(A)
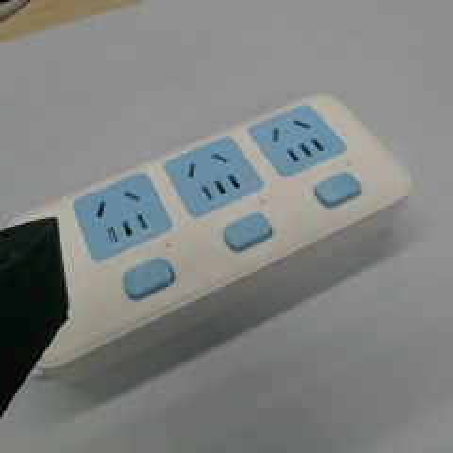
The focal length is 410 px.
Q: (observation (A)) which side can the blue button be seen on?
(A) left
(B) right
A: A
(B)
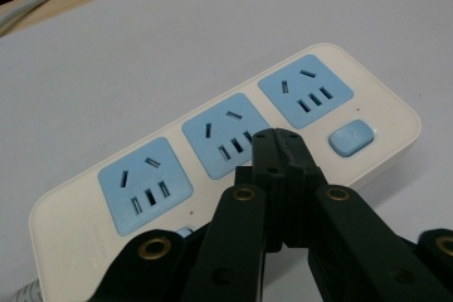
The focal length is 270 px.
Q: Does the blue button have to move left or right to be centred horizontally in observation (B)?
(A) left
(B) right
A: A
